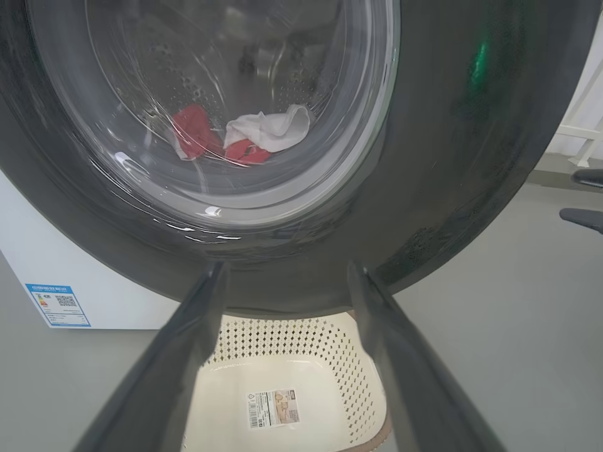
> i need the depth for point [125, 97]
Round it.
That's 36 centimeters.
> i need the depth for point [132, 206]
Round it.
That's 33 centimeters.
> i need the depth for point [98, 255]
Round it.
That's 35 centimeters.
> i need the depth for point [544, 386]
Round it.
That's 58 centimeters.
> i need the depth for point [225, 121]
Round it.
That's 42 centimeters.
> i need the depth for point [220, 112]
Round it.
That's 41 centimeters.
